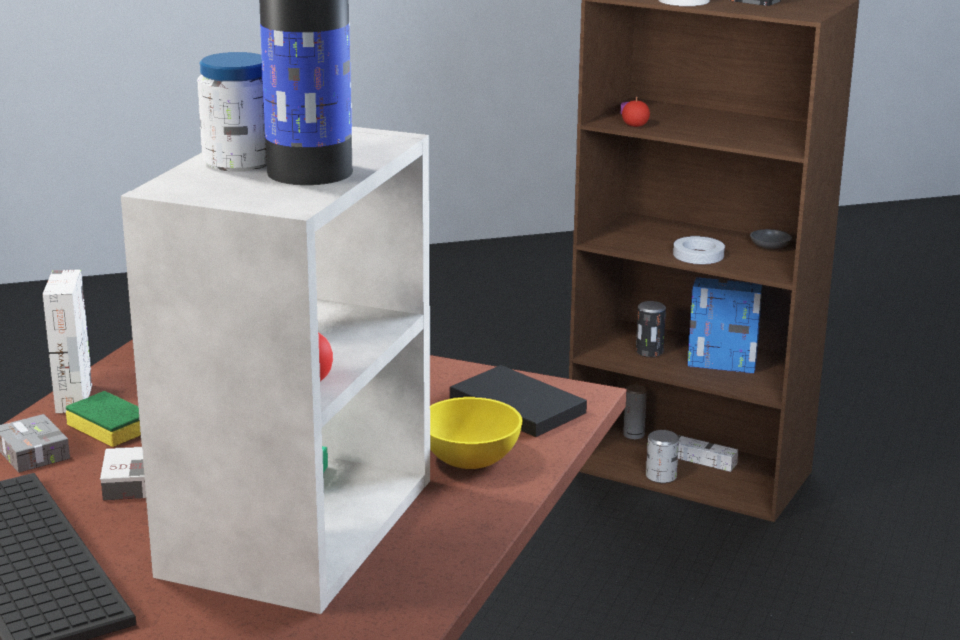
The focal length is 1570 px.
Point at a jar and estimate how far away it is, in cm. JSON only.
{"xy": [232, 111], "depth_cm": 158.9}
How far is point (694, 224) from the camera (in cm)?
376.5
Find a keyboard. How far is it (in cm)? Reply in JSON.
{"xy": [50, 572], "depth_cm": 168.7}
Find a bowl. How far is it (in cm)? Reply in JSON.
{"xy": [473, 427], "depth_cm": 200.9}
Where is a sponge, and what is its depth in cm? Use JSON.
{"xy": [105, 418], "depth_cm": 200.5}
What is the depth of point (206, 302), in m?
1.553
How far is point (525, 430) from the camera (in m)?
2.036
